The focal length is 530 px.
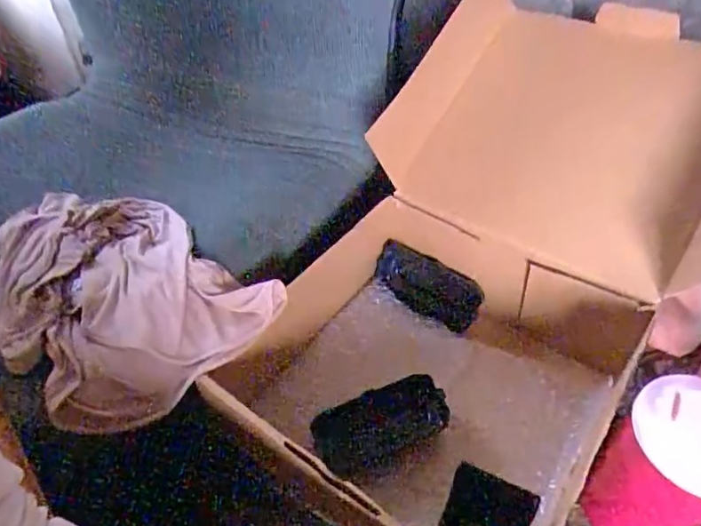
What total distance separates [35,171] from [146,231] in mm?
396

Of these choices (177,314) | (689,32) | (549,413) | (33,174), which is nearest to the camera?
(177,314)

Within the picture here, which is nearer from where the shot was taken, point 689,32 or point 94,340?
point 94,340

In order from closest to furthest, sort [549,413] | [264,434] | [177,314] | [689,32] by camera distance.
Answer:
1. [264,434]
2. [177,314]
3. [549,413]
4. [689,32]

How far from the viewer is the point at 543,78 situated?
0.606 m

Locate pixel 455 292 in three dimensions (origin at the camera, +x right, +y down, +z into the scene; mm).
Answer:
(103, 29, 526)

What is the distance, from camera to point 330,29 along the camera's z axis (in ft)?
1.280

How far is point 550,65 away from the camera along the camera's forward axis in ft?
1.954

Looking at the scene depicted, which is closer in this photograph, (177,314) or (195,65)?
(177,314)

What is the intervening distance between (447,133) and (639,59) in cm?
20.9

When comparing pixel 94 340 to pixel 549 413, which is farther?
pixel 549 413

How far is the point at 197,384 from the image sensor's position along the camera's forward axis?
388 millimetres

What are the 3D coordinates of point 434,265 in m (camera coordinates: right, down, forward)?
(0.084, 0.002, 0.538)

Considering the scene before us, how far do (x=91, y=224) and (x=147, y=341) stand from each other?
0.149m

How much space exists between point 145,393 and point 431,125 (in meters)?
0.399

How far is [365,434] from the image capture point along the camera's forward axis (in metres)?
0.449

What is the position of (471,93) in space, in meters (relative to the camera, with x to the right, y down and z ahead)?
(0.132, -0.185, 0.586)

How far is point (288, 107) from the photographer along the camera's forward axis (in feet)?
1.872

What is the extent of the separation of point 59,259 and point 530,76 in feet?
1.689

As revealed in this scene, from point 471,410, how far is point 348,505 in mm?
174

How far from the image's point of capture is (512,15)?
550 mm

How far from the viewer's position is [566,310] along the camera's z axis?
464 mm

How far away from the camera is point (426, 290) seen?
0.533 meters
